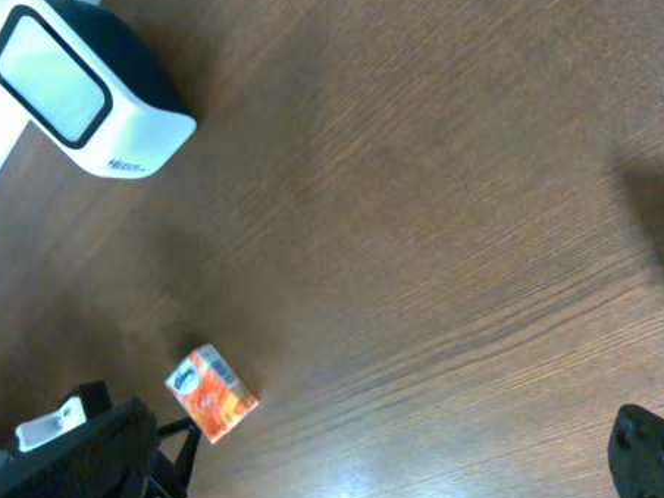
Operator: Need depth of pixel 492,395 from the camera. (in cm)
Robot: 33.2cm
Operator: Where along the depth axis is pixel 663,367, counting from the camera? (in cm)
Robot: 27.1cm
Operator: Is it pixel 619,94 or pixel 281,484 that's closer to the camera?
Robot: pixel 619,94
Operator: Tell me whether pixel 141,24 is closer to the camera than pixel 52,235.
Robot: yes
Operator: Estimate depth: pixel 400,269. (in cm)
Robot: 34.6cm
Operator: Give me the direct distance from pixel 663,367 to pixel 52,235. (in cm)
Robot: 58.5cm
Operator: I need the actual distance from pixel 619,94 to pixel 492,395, not the on-screen one. (in cm)
Robot: 21.3cm
